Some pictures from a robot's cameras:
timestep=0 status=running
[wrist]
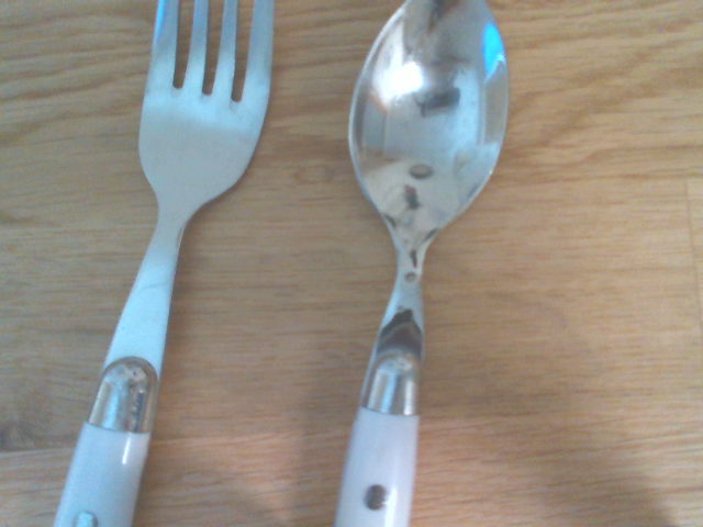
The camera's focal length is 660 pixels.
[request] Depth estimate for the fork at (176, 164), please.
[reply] roughly 5.9 in
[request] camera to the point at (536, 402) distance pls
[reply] roughly 5.9 in
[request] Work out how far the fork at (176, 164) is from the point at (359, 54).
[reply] roughly 2.0 in
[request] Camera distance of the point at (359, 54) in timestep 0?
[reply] roughly 6.2 in
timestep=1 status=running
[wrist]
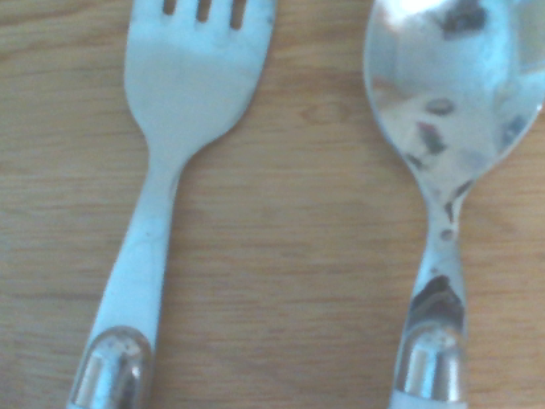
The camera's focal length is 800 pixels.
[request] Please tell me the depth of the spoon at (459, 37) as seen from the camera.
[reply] roughly 5.7 in
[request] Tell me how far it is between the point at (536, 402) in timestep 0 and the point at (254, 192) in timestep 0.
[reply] roughly 3.2 in
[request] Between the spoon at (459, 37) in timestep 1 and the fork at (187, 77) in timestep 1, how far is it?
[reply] roughly 2.0 in
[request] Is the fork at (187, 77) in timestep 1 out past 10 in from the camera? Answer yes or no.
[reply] no
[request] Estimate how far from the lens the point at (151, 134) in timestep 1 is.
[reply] roughly 6.0 in
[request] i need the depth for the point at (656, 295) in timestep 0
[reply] roughly 6.0 in
